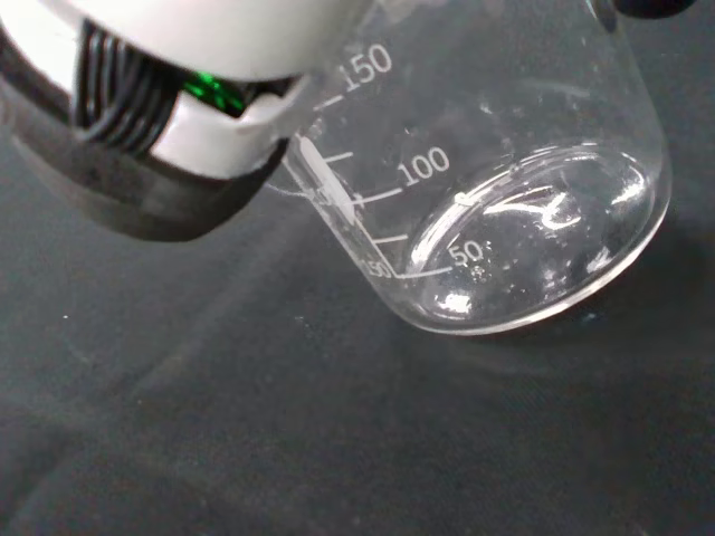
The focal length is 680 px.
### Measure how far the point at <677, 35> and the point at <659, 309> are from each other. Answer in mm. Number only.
104

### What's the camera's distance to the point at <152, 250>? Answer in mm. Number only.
243

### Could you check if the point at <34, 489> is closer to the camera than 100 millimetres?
Nope

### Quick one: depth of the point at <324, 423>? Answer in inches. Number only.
6

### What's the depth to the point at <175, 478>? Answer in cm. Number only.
15

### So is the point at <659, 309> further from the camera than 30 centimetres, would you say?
Nope

